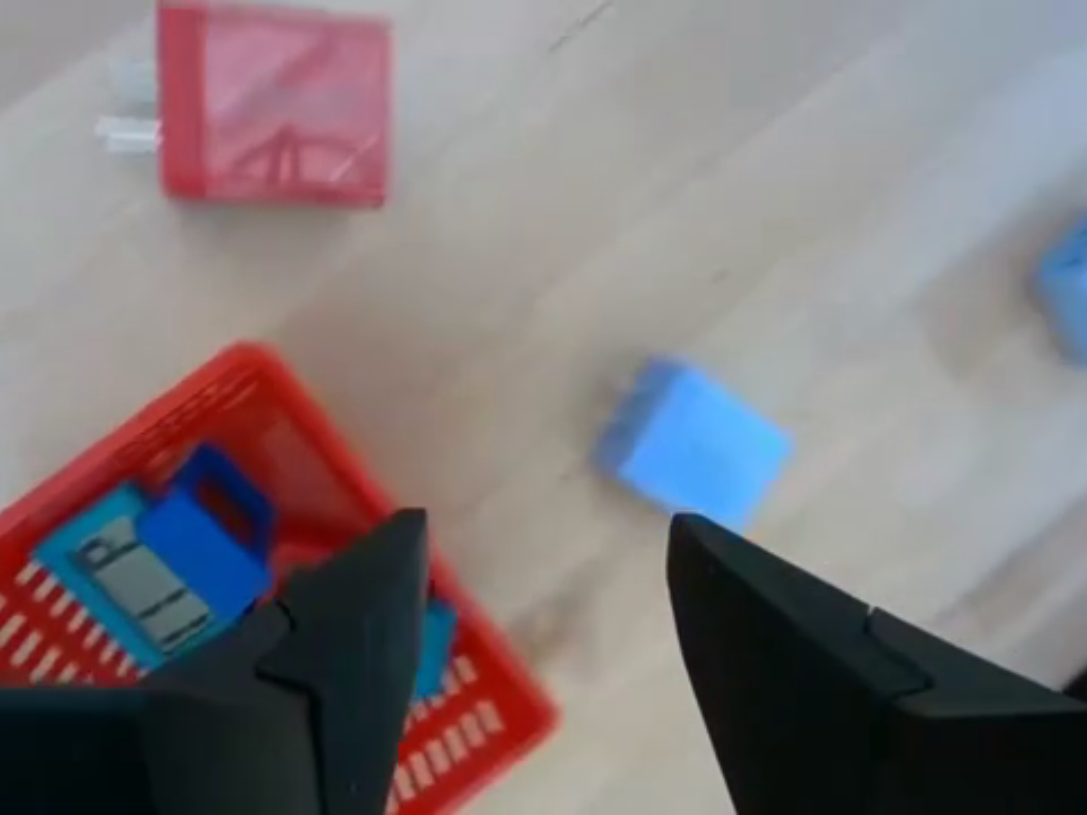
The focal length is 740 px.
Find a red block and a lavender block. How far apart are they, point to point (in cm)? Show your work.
Red block: pixel (272, 100), depth ≈ 17.8 cm
Lavender block: pixel (694, 440), depth ≈ 25.7 cm
Gap in the image plane ≈ 15.2 cm
Depth gap = 25.7 − 17.8 = 7.9 cm
Straight-line distance = √(gap in the image plane² + depth gap²) = √(15.2² + 7.9²) = 17.1 cm
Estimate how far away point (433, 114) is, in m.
0.241
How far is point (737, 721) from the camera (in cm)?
8.3
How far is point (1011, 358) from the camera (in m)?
0.322
